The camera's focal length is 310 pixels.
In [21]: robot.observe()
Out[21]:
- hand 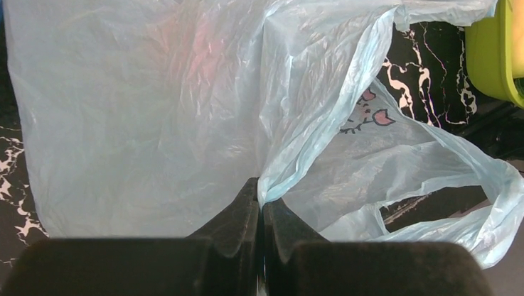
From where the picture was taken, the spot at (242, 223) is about 9 cm away.
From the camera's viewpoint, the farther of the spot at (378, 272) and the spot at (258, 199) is the spot at (258, 199).
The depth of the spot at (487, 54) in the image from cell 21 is 39 cm.
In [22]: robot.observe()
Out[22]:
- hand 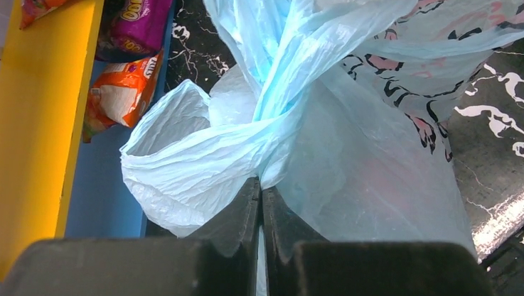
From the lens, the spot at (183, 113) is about 23 cm away.
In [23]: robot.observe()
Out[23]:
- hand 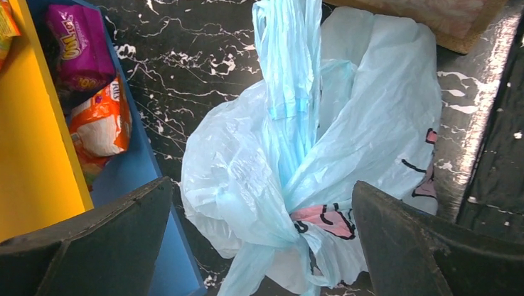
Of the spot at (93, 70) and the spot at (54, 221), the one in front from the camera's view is the spot at (54, 221).
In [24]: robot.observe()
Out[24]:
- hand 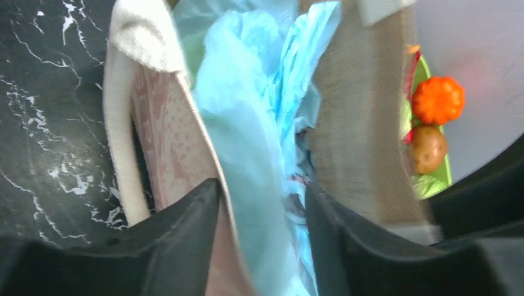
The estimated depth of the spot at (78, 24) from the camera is 35 cm.
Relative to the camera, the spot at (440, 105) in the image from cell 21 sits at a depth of 44 cm.
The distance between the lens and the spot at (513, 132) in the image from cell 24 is 50 cm.
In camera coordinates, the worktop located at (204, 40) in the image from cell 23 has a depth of 45 cm.
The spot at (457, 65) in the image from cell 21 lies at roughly 44 cm from the camera.
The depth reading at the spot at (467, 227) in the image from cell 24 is 17 cm.
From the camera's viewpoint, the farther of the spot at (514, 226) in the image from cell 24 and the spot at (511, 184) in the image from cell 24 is the spot at (511, 184) in the image from cell 24.
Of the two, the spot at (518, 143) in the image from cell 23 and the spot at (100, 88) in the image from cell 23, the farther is the spot at (100, 88) in the image from cell 23.
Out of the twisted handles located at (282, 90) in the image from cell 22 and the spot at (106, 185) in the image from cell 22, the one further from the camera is the spot at (106, 185) in the image from cell 22.
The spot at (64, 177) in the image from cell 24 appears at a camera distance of 33 cm.
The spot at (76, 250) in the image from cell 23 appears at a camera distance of 8 cm.
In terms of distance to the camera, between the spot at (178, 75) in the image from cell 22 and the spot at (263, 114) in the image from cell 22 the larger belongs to the spot at (178, 75) in the image from cell 22.
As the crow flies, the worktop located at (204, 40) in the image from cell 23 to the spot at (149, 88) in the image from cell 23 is 12 cm.
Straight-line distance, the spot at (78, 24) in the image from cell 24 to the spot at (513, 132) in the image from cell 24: 66 cm.
